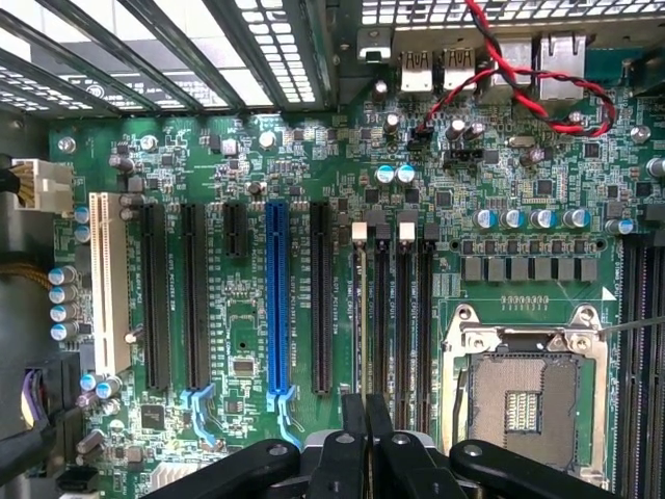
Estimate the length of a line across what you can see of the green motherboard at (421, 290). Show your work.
Actual size ≈ 23.6 cm
Endpoints: (127, 296), (622, 286)
Apparent size = √((622 − 127)² + (296 − 286)²) = 495 px
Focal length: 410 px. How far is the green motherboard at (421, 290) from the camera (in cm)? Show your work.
Distance from the camera = focal length × actual size ÷ apparent size = 410 × 23.6 ÷ 495 = 19.5 cm
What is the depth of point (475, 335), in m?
0.19
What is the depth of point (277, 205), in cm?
18.9
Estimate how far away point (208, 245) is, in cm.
19.9
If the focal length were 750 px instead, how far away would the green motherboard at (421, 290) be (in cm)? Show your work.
Distance from the camera = focal length × actual size ÷ apparent size = 750 × 23.6 ÷ 495 = 35.8 cm
